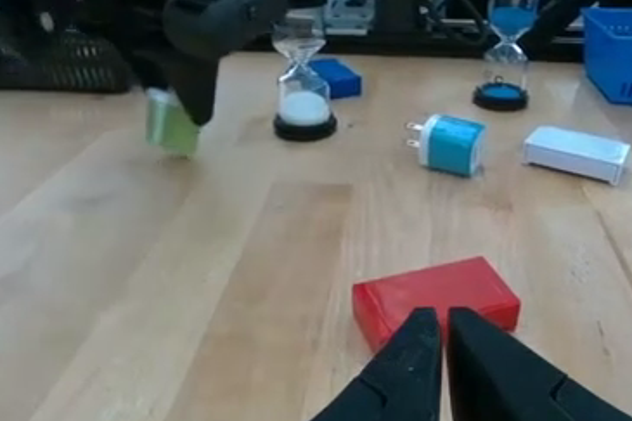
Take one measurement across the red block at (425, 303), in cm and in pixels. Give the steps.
True size ≈ 6.5 cm
Edge pixels: (356, 314), (512, 291)
Size in the image = √((512 − 356)² + (314 − 291)²) = 158 px
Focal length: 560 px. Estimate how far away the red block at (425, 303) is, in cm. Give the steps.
Distance = focal length × true size / size in the image = 560 × 6.5 / 158 = 23.0 cm
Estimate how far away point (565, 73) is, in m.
0.53
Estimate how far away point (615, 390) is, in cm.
20.7
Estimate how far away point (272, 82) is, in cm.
50.0
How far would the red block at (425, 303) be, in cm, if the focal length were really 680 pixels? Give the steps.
Distance = focal length × true size / size in the image = 680 × 6.5 / 158 = 28.0 cm
